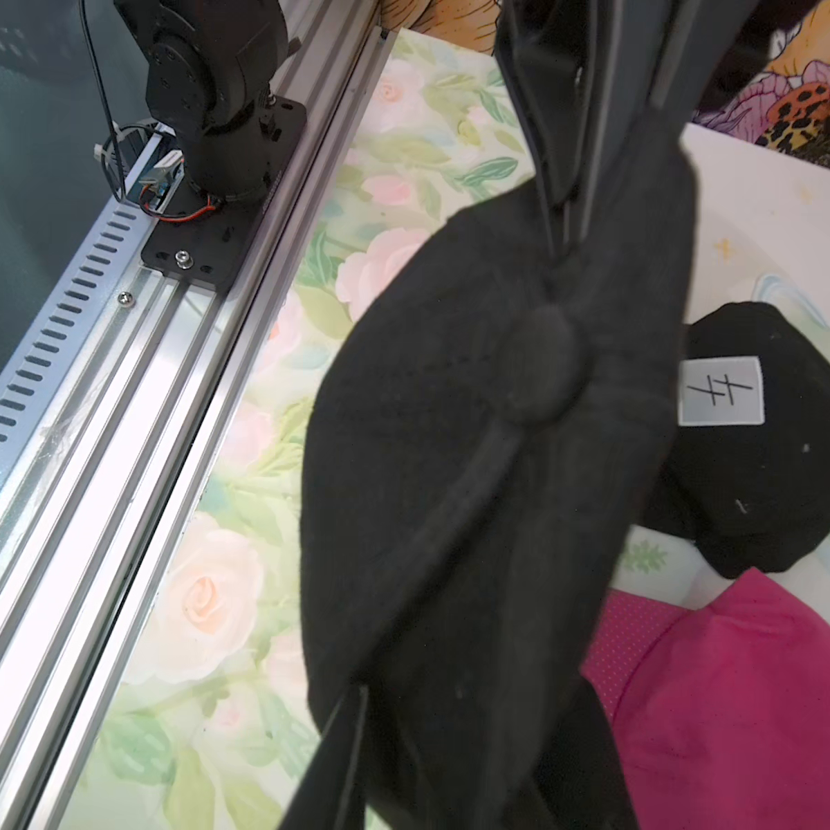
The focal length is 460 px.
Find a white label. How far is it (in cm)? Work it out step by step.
Position in the image: (722, 395)
Opposite edges: (720, 357), (721, 425)
Size in the image = √((721 - 720)² + (425 - 357)²) = 68 px
True size ≈ 4.5 cm
Distance = focal length × true size / size in the image = 460 × 4.5 / 68 = 30.4 cm
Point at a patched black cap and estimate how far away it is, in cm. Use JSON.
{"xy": [754, 491], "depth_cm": 30.7}
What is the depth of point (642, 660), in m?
0.268
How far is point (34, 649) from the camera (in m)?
0.273
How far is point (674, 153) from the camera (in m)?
0.079
